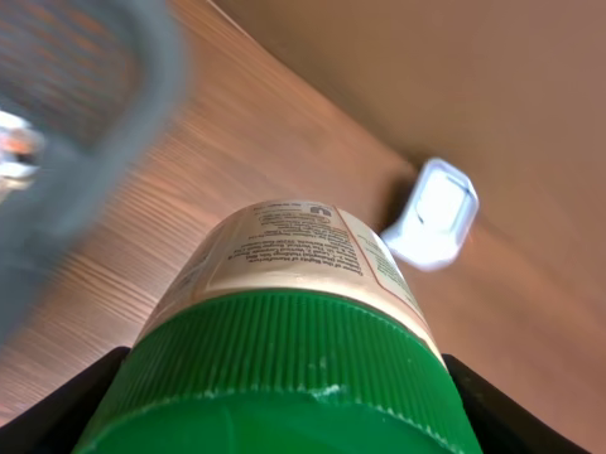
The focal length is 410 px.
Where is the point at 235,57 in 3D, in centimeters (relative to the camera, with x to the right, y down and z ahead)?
(-9.5, -23.9, 57.4)

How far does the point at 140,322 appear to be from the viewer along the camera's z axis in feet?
1.50

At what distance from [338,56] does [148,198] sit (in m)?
0.32

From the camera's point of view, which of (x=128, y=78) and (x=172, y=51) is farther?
(x=172, y=51)

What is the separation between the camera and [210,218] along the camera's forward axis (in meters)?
0.51

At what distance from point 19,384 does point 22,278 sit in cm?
11.0

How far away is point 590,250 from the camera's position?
65.0 cm

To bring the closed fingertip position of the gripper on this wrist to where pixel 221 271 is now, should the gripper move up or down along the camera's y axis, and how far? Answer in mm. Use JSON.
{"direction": "up", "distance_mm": 26}

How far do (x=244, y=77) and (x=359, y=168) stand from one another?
0.21 meters

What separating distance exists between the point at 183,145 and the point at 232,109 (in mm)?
90

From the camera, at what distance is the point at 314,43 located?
56.9cm

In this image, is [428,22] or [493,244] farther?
[493,244]

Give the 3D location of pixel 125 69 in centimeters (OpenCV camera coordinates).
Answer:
(-22.3, -19.7, 50.5)

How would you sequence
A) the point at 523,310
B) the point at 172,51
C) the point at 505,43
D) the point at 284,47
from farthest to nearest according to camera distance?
the point at 523,310, the point at 284,47, the point at 172,51, the point at 505,43

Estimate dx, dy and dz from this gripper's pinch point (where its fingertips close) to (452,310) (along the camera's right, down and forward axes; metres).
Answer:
(0.238, 0.098, 0.554)

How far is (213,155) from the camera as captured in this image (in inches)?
20.97

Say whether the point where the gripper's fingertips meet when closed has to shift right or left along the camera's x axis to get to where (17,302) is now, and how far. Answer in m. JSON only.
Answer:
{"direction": "left", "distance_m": 0.271}

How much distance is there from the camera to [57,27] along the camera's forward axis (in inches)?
18.86

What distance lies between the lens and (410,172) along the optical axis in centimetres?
66.9

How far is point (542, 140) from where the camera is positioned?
52.5 centimetres

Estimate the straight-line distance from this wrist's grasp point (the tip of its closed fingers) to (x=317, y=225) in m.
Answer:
0.04

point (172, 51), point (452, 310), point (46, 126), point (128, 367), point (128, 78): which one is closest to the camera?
point (128, 367)

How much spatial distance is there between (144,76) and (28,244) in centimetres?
25.1

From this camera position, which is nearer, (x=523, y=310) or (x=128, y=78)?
(x=128, y=78)

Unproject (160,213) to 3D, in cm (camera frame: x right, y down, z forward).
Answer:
(-17.2, -1.6, 48.9)

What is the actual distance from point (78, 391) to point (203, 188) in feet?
1.54

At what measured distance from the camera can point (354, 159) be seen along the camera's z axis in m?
0.63
